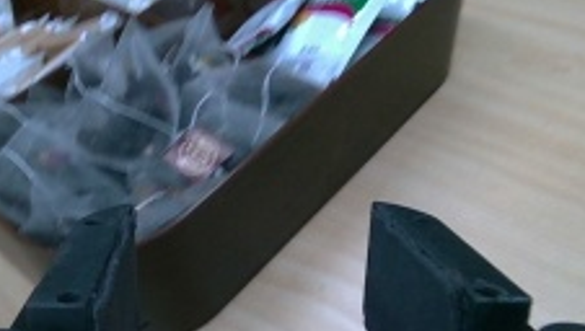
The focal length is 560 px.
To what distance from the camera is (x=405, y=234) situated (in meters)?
0.09

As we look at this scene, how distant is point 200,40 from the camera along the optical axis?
0.25 m

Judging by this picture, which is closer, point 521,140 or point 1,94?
point 1,94

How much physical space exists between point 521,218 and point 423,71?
0.264 feet

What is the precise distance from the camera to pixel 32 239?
0.558 ft

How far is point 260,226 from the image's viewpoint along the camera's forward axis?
0.21m

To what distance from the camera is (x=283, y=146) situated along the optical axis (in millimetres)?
202

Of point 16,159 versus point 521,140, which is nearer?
point 16,159

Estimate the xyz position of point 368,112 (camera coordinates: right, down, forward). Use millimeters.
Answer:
(31, -22, 248)

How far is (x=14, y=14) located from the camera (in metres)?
0.34

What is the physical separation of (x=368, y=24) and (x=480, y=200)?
92 mm

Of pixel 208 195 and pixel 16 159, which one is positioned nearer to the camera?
pixel 208 195

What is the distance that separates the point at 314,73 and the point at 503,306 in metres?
0.20

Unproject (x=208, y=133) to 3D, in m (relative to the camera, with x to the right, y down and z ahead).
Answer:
(-0.034, -0.013, 0.221)

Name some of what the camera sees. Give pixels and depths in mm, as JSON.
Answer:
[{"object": "box wall", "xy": [278, 208], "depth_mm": 218}]

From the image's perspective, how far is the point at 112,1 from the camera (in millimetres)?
304

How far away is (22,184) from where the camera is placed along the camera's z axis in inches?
7.69

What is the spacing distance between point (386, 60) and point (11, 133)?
159 millimetres
